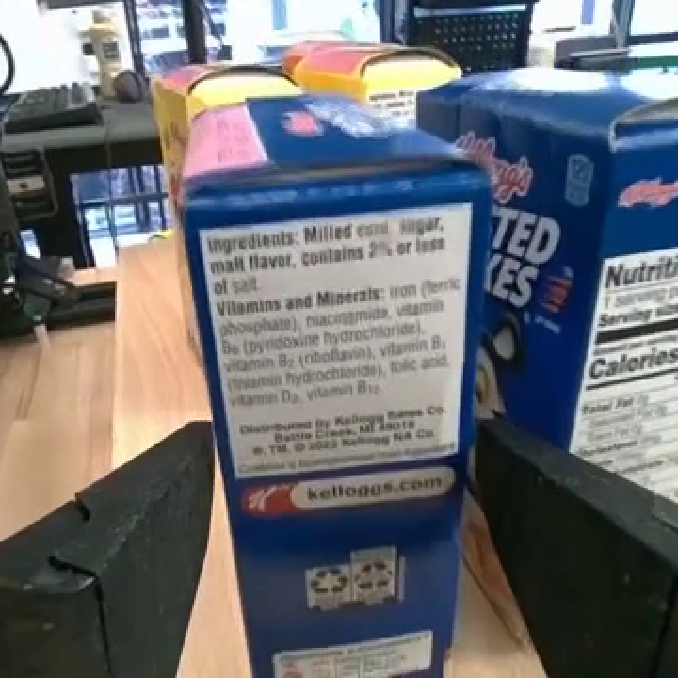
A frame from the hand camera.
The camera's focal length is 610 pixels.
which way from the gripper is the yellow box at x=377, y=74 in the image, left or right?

right

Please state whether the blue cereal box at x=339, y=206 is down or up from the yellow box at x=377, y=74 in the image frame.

down

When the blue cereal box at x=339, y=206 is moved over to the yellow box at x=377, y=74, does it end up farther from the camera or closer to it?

farther

